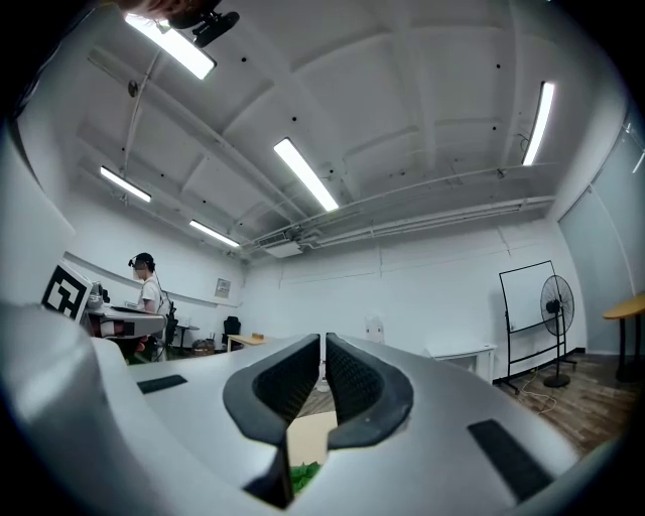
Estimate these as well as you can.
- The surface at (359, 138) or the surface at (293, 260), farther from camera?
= surface at (293, 260)
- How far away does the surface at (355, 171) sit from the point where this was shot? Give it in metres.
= 2.53
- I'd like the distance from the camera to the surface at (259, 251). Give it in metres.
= 4.53
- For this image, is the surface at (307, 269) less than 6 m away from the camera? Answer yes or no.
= Yes
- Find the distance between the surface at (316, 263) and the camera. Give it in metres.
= 3.61
